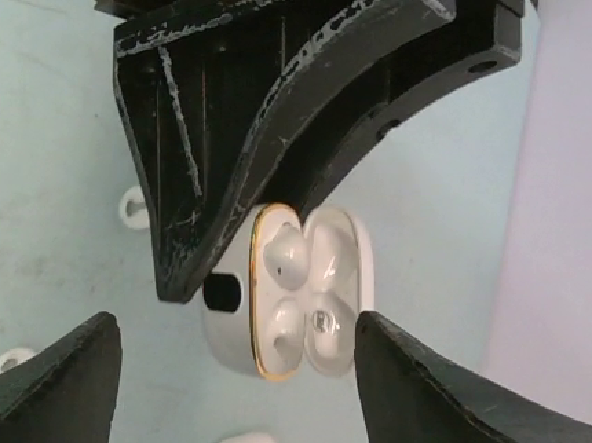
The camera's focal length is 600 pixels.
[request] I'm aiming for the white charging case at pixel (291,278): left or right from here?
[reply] From what I can see, right.
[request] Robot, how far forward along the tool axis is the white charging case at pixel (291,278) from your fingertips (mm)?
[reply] Approximately 24 millimetres.
